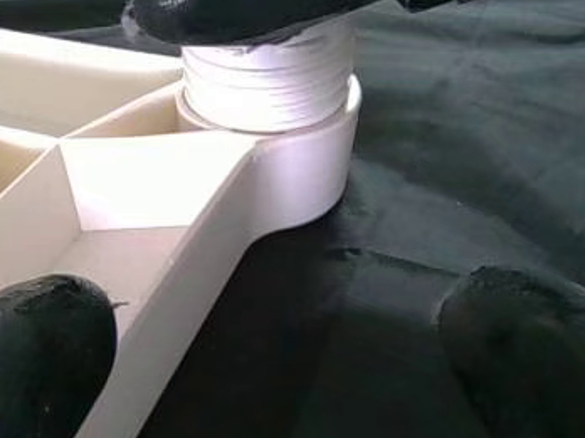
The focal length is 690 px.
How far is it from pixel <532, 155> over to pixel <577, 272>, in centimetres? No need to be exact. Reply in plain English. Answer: About 6 cm apart.
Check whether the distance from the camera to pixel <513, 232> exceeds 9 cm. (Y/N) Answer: Y
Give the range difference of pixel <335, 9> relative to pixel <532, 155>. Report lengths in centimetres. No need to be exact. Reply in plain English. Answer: -11 cm.
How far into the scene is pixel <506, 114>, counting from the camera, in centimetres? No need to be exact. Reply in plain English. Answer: 27 cm.
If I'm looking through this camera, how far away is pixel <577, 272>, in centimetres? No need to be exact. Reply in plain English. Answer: The depth is 20 cm.
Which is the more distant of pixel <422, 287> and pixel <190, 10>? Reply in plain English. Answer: Pixel <422, 287> is the more distant one.
